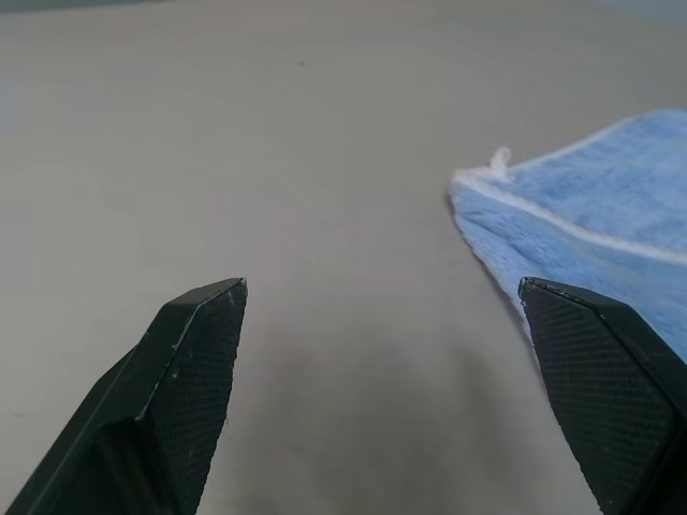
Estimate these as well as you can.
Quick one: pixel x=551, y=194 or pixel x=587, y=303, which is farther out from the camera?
pixel x=551, y=194

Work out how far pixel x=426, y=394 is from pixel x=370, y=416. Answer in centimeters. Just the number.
2.3

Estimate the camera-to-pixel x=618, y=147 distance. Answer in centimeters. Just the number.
25.0

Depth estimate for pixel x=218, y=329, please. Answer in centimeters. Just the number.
8.4

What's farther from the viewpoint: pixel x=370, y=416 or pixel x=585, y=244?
pixel x=585, y=244

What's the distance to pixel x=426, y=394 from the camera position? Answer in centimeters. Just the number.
14.8

